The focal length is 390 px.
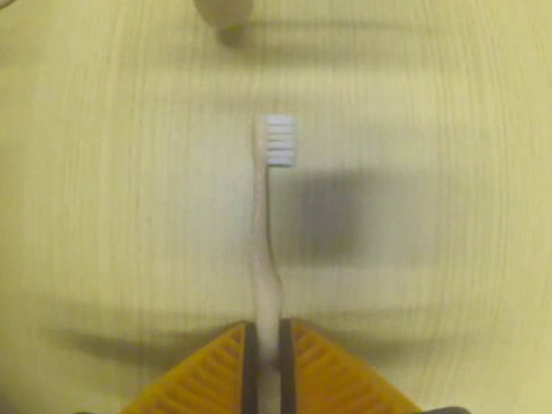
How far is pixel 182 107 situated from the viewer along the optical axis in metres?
0.148

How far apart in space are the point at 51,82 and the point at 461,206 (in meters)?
0.195

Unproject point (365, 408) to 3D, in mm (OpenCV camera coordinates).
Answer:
(25, 65, 91)

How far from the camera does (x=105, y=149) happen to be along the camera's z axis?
0.148 m

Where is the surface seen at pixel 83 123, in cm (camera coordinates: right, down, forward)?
(-8.5, -3.9, 14.8)

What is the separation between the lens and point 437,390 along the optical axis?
0.148m

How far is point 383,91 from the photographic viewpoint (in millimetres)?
146

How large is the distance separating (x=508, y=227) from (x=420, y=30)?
4.22 inches

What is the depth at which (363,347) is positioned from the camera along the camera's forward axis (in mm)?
148

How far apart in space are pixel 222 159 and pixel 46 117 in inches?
3.46

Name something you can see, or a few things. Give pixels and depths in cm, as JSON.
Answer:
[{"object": "toothbrush", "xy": [266, 243], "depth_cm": 14.8}]

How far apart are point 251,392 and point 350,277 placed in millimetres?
66

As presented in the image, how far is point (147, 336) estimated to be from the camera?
0.150m

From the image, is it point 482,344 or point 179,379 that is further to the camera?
point 482,344

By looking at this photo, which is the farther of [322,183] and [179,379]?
[322,183]

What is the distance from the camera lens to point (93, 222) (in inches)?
5.87

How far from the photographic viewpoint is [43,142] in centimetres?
14.9

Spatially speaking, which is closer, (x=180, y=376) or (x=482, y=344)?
(x=180, y=376)
